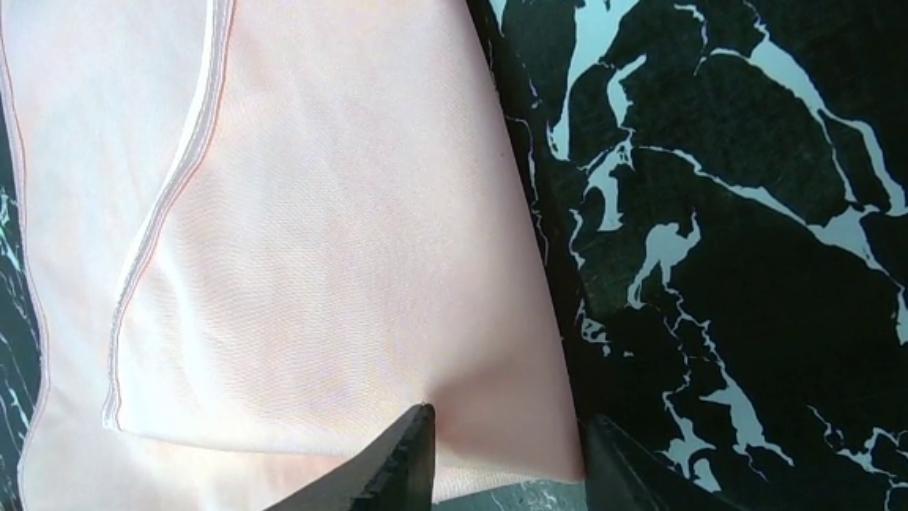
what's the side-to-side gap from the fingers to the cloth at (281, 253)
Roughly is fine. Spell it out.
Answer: Left seven centimetres
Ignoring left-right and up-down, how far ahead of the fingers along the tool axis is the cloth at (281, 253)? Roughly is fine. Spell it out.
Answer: Six centimetres
